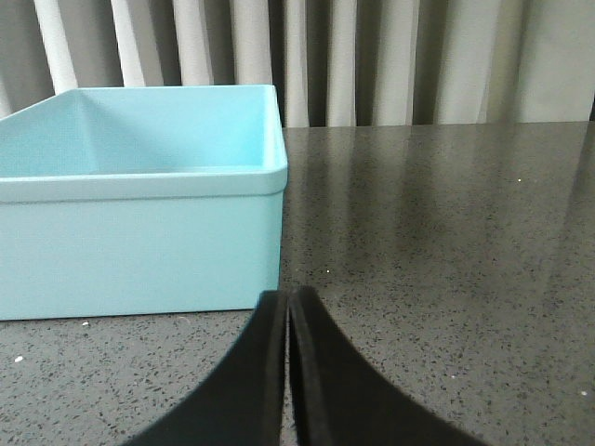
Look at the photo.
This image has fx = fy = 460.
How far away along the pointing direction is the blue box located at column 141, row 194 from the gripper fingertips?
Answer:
I'd say 0.147 metres.
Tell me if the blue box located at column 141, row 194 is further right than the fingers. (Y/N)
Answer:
N
